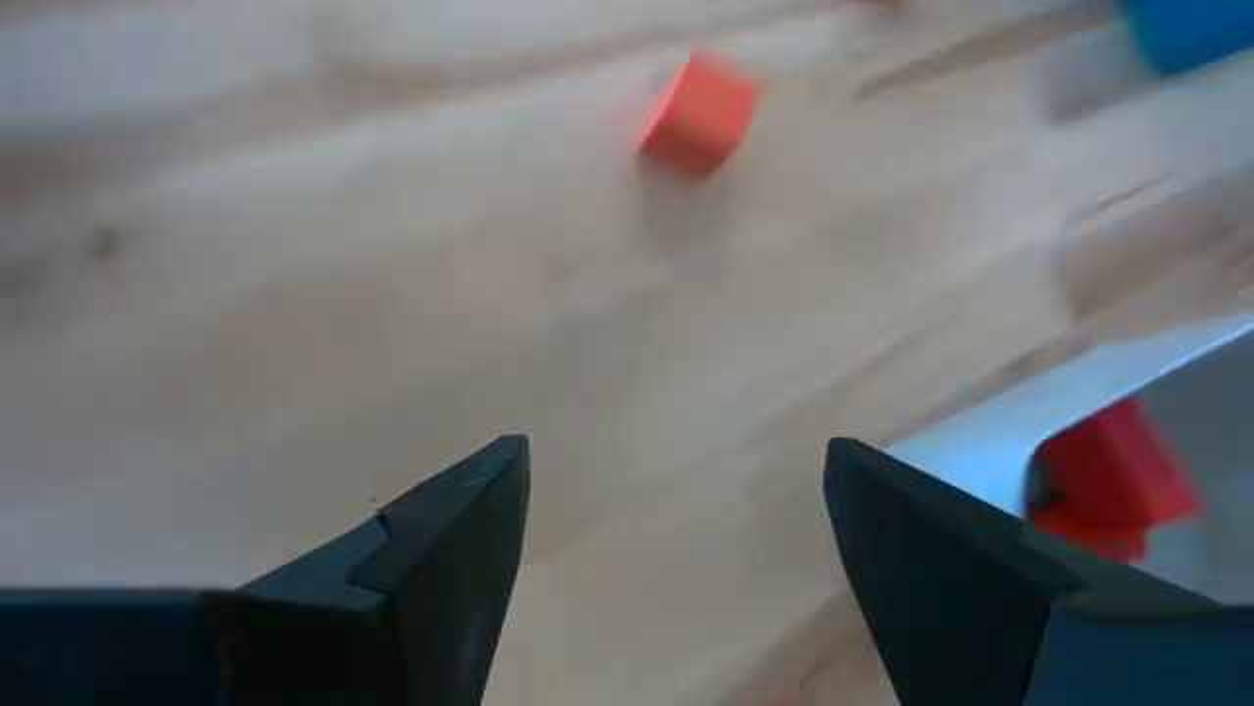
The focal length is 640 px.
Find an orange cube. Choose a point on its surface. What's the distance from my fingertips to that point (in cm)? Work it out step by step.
Where the fingertips would meet: pixel (690, 470), depth ≈ 11.0 cm
Orange cube: pixel (702, 116), depth ≈ 22.1 cm
Ahead = object depth − fingertip depth = 22.1 − 11.0 = 11.1 cm
Right of the fingertips ≈ 1.5 cm
Down from the fingertips ≈ -10.3 cm
Distance = √(ahead² + right² + down²) = √(11.1² + 1.5² + (-10.3)²) = 15.2 cm
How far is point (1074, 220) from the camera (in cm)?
31.3
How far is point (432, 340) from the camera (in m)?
0.214
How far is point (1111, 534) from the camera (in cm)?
26.3
